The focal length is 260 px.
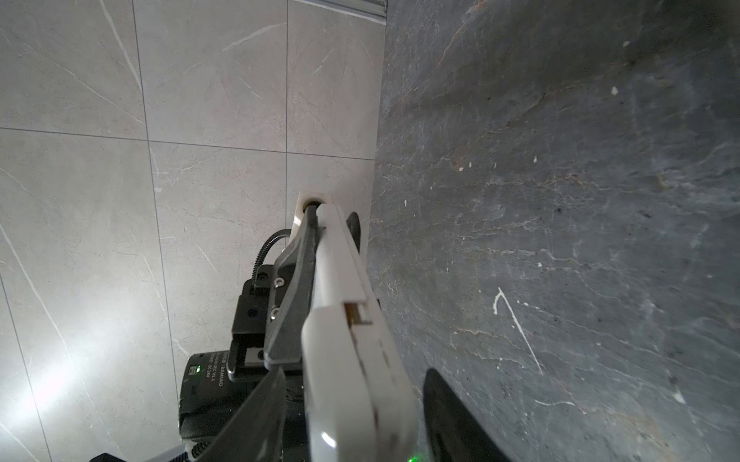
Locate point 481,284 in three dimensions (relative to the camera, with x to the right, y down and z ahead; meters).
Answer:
(0.130, 0.051, 0.265)

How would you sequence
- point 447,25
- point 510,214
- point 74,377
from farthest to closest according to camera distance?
point 74,377 > point 447,25 > point 510,214

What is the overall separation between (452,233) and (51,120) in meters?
0.669

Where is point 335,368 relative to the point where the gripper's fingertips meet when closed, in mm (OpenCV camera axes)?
(-4, -20, -32)

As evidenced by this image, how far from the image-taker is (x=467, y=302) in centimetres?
28.5

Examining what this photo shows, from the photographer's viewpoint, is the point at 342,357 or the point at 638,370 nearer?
the point at 342,357

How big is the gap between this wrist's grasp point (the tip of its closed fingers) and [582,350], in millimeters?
182

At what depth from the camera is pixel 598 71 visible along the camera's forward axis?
16.9 cm

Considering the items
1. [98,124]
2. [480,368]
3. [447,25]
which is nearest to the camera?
[480,368]

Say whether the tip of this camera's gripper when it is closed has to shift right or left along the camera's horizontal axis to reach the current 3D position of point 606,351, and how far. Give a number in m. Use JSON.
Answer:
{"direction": "right", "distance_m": 0.163}

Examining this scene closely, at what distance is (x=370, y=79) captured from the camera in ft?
1.888

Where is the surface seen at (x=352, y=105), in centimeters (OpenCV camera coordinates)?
(-0.6, -26.4, 57.7)

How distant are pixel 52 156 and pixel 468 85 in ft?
2.199

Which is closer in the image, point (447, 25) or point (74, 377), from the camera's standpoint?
point (447, 25)

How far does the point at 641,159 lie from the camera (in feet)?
0.491

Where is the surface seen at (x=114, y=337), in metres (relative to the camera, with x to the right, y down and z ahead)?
(-0.509, 0.209, 0.548)

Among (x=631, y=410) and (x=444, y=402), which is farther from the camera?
(x=631, y=410)

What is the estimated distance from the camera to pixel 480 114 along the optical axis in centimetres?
26.5

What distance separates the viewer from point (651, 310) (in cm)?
14.6

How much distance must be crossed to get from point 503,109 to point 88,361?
845 mm

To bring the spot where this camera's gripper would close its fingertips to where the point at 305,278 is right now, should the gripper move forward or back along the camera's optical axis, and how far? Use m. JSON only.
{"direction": "forward", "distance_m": 0.034}

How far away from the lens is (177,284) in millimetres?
560

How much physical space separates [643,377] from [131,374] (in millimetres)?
822

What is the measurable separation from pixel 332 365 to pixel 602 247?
197 mm

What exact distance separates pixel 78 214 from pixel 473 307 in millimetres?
680

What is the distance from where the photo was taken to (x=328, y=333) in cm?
7.2

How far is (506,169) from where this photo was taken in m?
0.236
